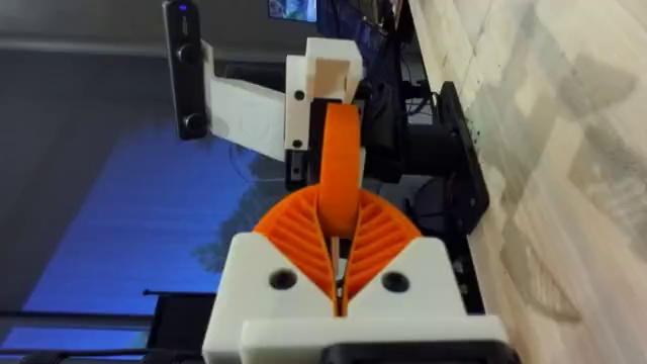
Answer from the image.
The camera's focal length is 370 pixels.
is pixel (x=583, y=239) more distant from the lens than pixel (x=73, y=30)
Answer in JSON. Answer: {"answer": false}
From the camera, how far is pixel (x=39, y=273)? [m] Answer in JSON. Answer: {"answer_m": 2.21}
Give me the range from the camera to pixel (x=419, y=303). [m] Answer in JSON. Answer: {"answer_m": 0.10}
